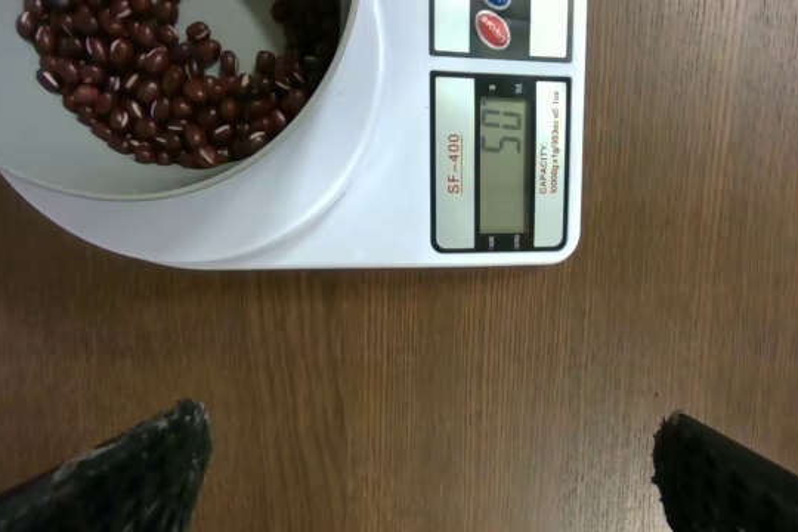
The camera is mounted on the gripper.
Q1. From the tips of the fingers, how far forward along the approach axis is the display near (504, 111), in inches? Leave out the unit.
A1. 4.9

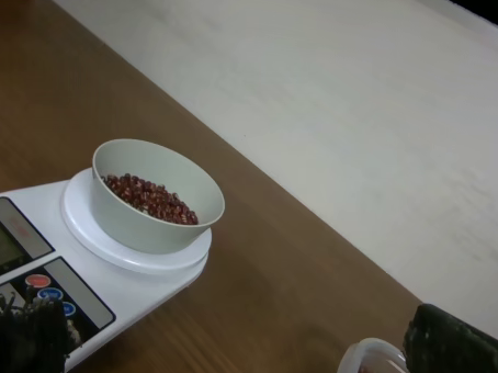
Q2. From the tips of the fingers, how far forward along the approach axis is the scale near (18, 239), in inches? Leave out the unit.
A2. 6.0

